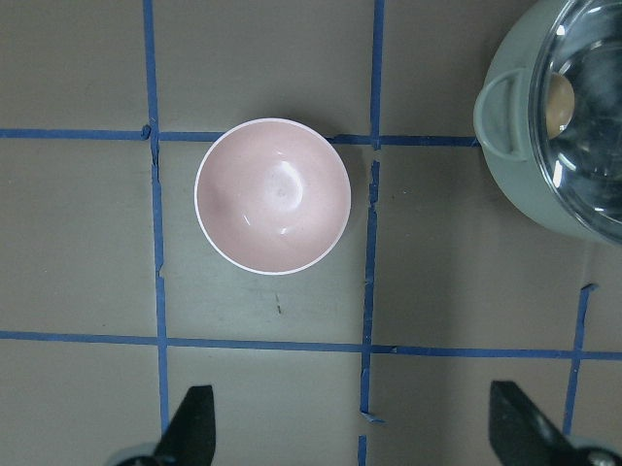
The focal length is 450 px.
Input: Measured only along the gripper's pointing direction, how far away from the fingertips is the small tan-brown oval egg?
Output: 253 mm.
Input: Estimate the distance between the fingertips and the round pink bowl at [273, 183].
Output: 348 mm.
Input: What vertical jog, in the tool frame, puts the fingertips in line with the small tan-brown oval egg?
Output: Up: 146 mm.
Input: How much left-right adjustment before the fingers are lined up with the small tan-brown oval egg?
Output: Right: 201 mm.
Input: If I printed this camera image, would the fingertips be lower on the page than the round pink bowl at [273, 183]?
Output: Yes.
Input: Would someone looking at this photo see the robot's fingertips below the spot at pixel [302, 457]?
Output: No.
